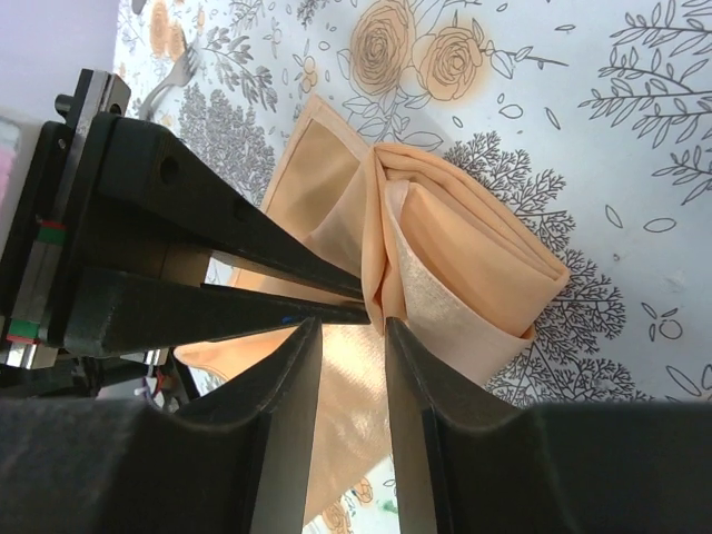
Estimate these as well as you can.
The fork at [184, 69] is fixed in place; which horizontal direction should the cloth at [443, 258] be shifted to reach it? -> Left
to bring the fork at [184, 69] to the cloth at [443, 258], closer to camera or farther from camera? -> Closer
To head to the cloth at [443, 258], should the fork at [184, 69] move down or up in the image? -> Down
